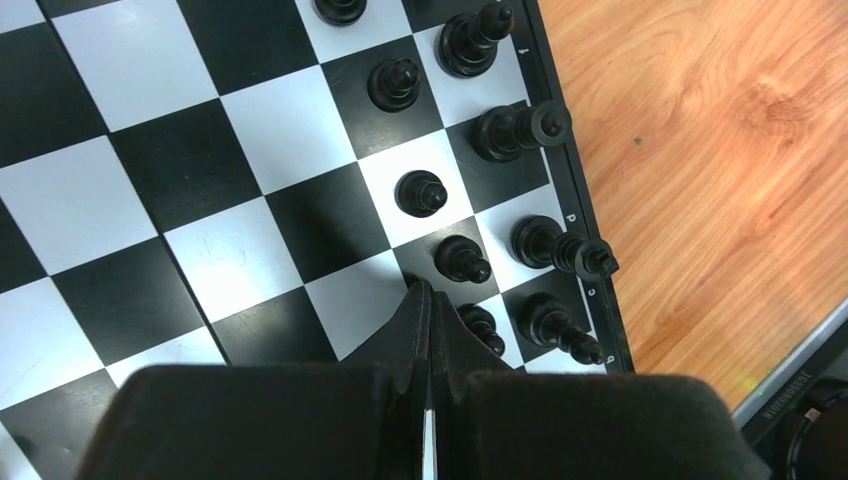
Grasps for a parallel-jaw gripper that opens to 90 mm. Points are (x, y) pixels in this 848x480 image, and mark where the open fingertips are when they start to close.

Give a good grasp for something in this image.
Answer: [[526, 368], [573, 278]]

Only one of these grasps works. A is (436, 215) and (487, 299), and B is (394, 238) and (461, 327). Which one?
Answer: A

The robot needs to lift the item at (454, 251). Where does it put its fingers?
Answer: [[419, 222], [495, 295]]

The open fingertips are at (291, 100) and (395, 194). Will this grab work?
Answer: No

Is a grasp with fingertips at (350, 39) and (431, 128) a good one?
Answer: Yes

